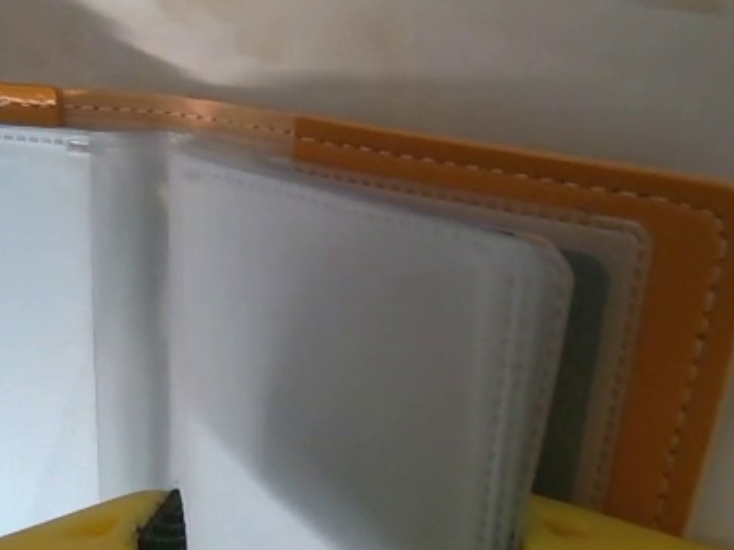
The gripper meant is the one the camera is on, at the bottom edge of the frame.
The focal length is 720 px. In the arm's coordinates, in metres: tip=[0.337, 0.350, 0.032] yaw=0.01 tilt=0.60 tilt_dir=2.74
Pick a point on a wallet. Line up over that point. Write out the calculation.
Wallet: pixel (30, 305)
Spot straight below the gripper: (331, 526)
Error right in the image ~ -0.053 m
Error up in the image ~ 0.023 m
Image right, in the arm's axes = (cos(yaw), sin(yaw)) = (cos(0.01), sin(0.01)) = (1.000, 0.010)
Image up, in the arm's axes = (-sin(yaw), cos(yaw)) = (-0.010, 1.000)
Move = error right * image right + error up * image up = -0.053 * (1.000, 0.010) + 0.023 * (-0.010, 1.000) = (-0.053, 0.022) m
New position = tip + move = (0.337, 0.350) + (-0.053, 0.022) = (0.284, 0.372) m
Distance to move = sqrt((-0.053)**2 + 0.022**2) = 0.057 m
Lined up before the move (within 0.02 m)? 0.057 >= 0.02, so no
